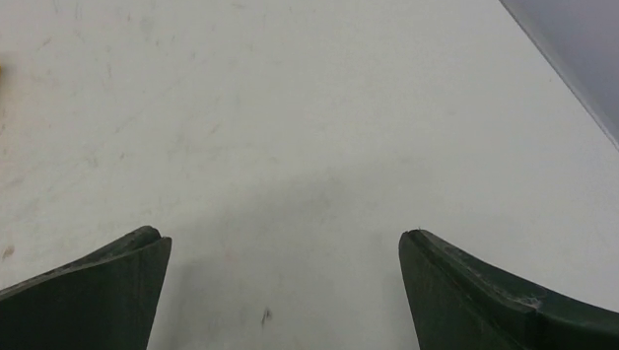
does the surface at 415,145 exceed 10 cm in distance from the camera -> Yep.
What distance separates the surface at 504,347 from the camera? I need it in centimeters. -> It's about 8.0 cm away.
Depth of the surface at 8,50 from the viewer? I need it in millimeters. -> 216 mm.
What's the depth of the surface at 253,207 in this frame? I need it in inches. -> Estimated at 7.7 in.
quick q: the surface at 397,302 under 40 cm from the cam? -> Yep.
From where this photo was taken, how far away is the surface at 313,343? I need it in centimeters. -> Roughly 17.0 cm.
